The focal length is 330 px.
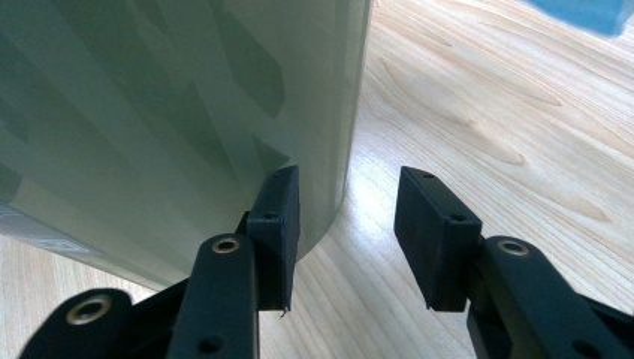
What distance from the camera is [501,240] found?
0.230 ft

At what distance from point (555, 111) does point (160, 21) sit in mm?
254

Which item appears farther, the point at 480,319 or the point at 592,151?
the point at 592,151

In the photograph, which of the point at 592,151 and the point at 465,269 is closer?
the point at 465,269

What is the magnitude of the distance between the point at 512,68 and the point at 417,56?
7.3cm

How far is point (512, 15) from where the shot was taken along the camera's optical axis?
298mm

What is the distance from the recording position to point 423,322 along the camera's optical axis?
0.505ft

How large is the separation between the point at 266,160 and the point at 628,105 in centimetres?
26.6

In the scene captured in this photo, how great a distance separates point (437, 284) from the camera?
0.256 ft

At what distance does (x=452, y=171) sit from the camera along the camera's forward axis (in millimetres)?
203

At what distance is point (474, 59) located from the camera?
0.265m

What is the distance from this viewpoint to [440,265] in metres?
0.076

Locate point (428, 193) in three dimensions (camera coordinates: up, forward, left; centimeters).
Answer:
(-0.4, 8.5, -2.9)

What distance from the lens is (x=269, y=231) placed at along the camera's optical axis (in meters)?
0.072

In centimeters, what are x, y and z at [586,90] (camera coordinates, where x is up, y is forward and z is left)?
(6.4, 23.4, -19.7)

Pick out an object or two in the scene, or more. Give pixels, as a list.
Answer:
- wastebasket [186, 105]

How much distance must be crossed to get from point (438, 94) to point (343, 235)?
13.6cm

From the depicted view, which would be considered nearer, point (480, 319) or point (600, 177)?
point (480, 319)
